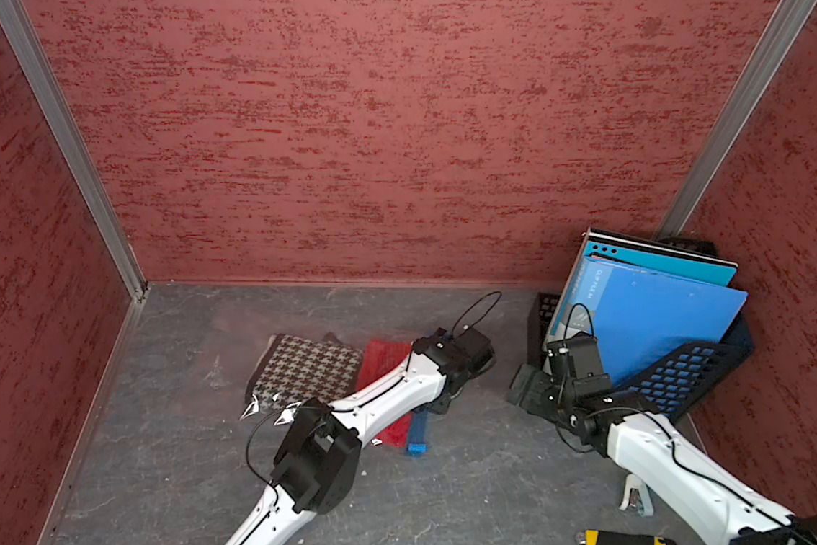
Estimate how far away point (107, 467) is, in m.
0.943
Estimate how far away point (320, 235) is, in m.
1.153
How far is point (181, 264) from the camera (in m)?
1.225
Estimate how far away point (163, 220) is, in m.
1.127
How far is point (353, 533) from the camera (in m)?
0.873
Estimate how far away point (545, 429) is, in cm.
99.8
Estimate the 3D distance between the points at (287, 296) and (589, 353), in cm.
72.0
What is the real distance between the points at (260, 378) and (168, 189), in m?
0.433
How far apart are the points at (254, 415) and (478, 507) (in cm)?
43.6
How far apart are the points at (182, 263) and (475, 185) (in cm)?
68.6
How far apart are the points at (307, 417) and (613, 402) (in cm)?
37.1
